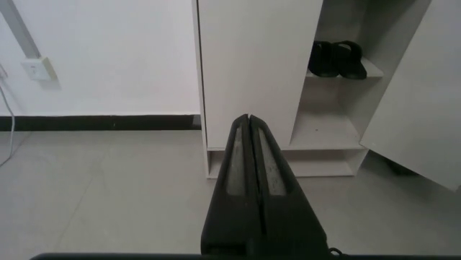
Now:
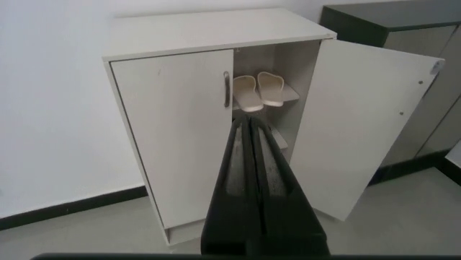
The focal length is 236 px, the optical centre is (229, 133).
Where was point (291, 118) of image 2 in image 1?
[397, 27]
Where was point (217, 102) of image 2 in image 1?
out of view
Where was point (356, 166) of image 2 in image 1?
out of view
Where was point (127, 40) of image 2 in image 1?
out of view
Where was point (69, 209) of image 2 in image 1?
[114, 125]
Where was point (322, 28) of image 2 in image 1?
out of view
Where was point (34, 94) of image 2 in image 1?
out of view
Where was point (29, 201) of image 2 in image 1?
[80, 106]
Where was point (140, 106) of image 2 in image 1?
out of view
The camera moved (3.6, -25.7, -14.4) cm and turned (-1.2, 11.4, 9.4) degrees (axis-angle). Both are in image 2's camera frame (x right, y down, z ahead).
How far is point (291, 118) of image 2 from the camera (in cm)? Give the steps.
Match in image 1: (397, 27)
Lens distortion: small
Corrected for the turn = (397, 27) rotated by (1.2, -11.4, -9.4) degrees = (318, 12)
Shift in y = 12 - 118 = -106 px
Pixels from centre = 12 - 133 = -121 px
Depth = (focal length * move down - pixels from centre * move ahead) / shift = (236 * (-25.7) - (-121) * (-14.4)) / (-106) = (-6065.2 - 1742.4) / (-106) = -7807.6 / (-106) = 73.7 cm
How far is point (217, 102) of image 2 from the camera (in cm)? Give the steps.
Match in image 1: out of view, so can't triangulate
Estimated depth ~ 51.5 cm
